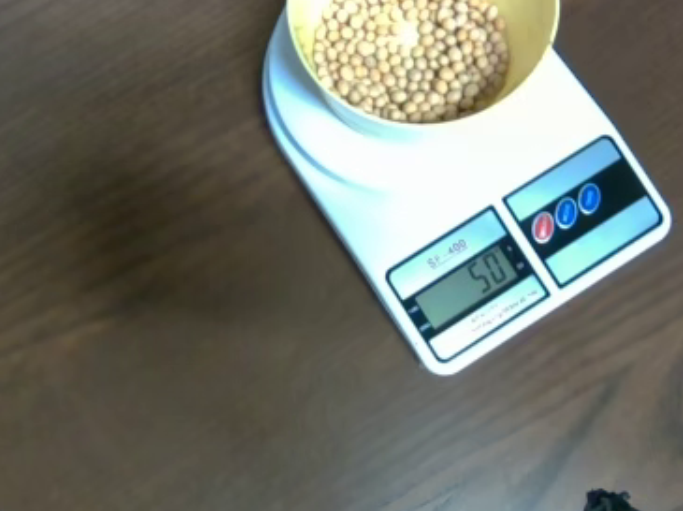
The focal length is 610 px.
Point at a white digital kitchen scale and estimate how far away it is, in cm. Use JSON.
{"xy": [489, 218], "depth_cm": 31.2}
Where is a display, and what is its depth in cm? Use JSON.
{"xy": [485, 274], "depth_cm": 31.1}
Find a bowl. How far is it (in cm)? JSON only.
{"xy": [539, 15], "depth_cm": 27.5}
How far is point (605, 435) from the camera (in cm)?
31.1
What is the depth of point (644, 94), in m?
0.342
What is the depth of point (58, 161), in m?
0.352
